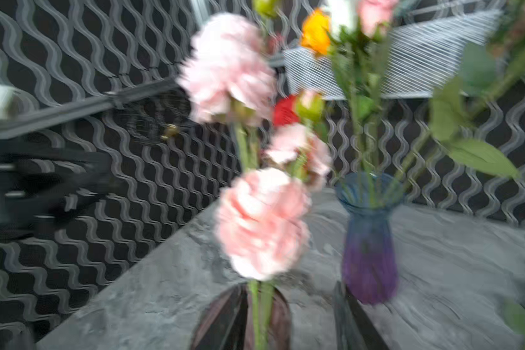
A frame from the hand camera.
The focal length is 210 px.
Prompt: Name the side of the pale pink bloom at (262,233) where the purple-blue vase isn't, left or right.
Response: Left

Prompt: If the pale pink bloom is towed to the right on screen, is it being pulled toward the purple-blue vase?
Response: Yes

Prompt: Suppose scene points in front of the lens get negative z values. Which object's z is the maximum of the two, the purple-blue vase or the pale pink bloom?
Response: The pale pink bloom

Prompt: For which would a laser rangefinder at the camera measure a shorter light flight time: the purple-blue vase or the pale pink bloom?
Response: The pale pink bloom

